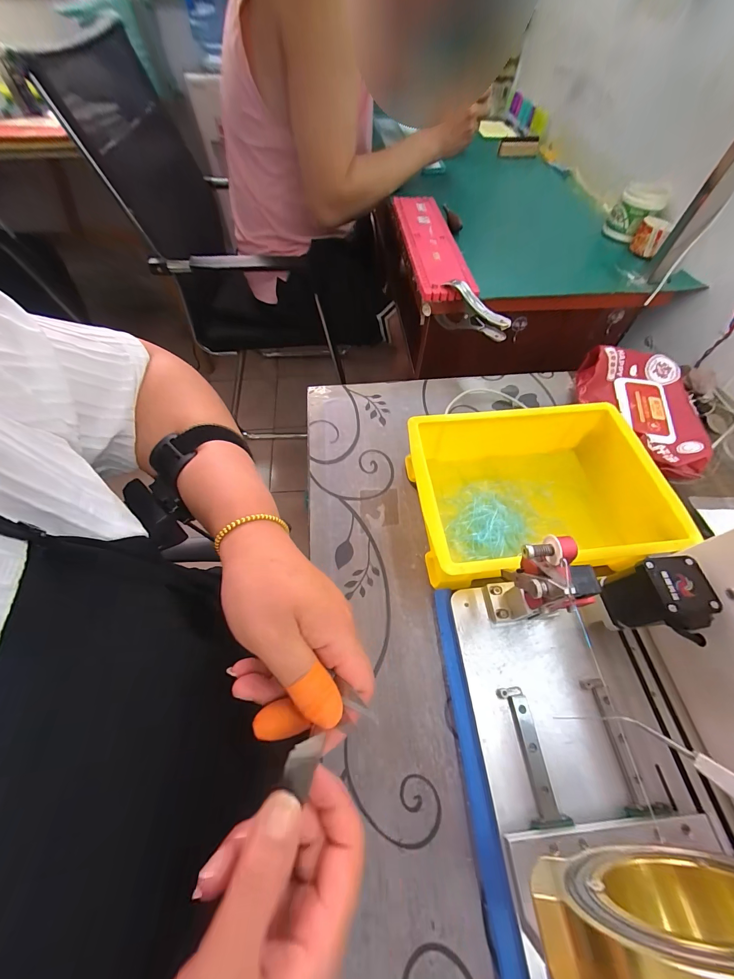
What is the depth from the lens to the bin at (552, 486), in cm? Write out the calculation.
Edges: (424, 557), (700, 531)
Actual span parallel to the image plane ≈ 30.5 cm
Apparent span = √((700 − 424)² + (557 − 531)²) = 277 px
Focal length ≈ 330 px
Distance = focal length × actual span ÷ apparent span = 330 × 30.5 ÷ 277 = 36.3 cm
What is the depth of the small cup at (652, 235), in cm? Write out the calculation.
Edges: (661, 218), (639, 257)
Actual span parallel to the image plane ≈ 7.6 cm
Apparent span = √((661 − 639)² + (257 − 218)²) = 45 px
Distance = focal length × actual span ÷ apparent span = 330 × 7.6 ÷ 45 = 55.7 cm
